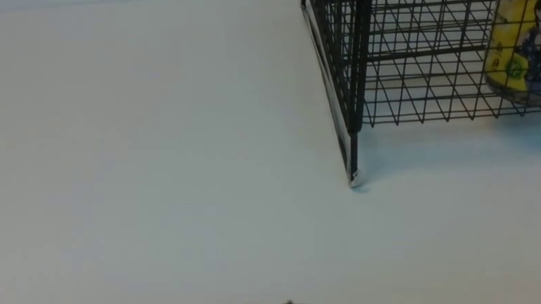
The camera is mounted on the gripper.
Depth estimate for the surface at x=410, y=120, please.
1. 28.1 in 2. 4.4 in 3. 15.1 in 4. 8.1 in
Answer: 3
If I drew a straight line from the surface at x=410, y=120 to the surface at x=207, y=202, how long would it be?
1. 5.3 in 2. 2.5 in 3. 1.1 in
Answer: 1
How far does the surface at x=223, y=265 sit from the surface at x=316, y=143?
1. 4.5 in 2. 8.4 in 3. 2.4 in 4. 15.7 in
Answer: 1
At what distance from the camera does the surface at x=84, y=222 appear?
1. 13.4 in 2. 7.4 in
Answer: 1
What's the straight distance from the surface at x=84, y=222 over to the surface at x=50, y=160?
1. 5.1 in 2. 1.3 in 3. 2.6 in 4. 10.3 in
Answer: 3
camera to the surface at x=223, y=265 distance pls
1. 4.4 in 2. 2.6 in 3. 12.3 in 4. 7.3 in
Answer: 3
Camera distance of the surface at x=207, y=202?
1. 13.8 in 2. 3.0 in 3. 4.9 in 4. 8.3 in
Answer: 1
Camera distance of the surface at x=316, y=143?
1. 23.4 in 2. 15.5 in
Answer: 2
